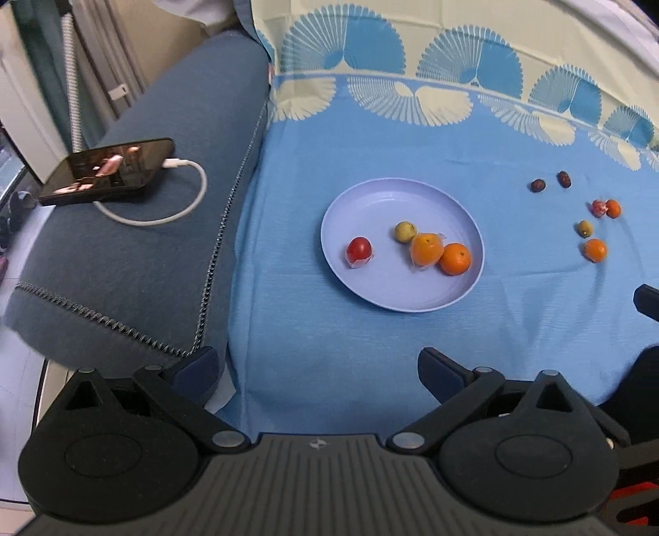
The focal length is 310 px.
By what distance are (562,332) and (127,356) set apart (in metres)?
0.451

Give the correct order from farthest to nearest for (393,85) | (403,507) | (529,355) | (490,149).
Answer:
(393,85)
(490,149)
(529,355)
(403,507)

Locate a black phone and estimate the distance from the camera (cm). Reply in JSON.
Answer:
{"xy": [109, 171], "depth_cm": 22.8}

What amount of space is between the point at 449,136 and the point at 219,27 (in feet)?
1.852

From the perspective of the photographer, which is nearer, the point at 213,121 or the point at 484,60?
the point at 213,121

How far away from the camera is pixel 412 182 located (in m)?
0.392

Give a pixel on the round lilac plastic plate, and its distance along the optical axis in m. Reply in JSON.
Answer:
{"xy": [402, 305], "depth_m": 0.324}

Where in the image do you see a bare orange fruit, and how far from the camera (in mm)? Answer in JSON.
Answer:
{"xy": [455, 259], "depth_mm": 323}

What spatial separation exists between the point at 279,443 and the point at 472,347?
0.967ft

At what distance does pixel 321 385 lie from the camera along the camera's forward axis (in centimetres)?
28.7

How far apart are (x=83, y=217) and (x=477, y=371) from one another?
1.003ft

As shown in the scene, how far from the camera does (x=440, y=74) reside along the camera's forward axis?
534 mm

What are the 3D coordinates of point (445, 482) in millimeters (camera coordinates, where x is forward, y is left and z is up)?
(45, -24, -40)

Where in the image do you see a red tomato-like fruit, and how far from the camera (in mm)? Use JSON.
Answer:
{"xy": [358, 248], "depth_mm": 335}

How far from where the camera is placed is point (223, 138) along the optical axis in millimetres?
350

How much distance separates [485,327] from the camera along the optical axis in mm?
304

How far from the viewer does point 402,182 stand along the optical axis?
0.395 meters

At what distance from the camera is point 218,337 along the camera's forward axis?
11.30 inches

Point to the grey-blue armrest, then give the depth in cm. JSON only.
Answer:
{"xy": [165, 248], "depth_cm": 24.1}

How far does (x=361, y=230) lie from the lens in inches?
14.76

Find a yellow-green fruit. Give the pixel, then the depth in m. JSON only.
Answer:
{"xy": [405, 231], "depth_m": 0.352}

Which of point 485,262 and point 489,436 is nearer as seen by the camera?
point 489,436

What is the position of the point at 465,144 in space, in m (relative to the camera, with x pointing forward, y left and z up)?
(0.474, -0.261, 0.237)
